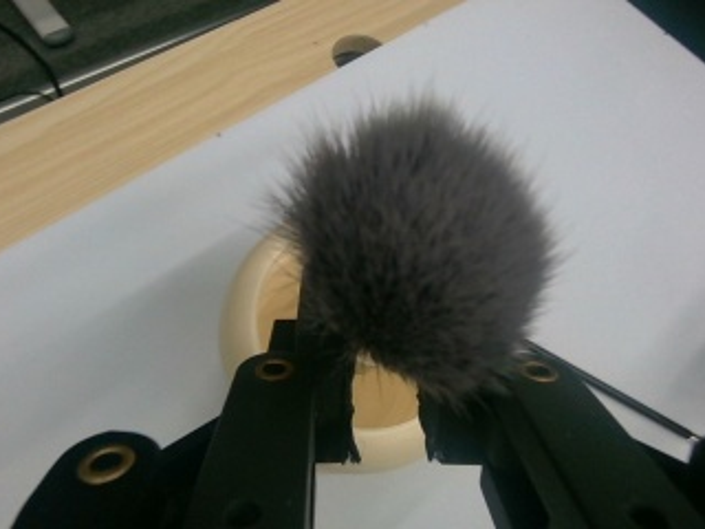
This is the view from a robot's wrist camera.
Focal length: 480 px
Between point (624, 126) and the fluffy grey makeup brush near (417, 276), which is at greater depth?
point (624, 126)

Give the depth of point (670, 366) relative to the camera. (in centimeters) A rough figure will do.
30 centimeters

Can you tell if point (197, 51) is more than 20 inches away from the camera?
no

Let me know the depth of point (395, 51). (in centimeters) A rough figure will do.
37 centimeters

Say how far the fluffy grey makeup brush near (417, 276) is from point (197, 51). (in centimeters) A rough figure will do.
37 centimeters

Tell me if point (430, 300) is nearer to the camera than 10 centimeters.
yes

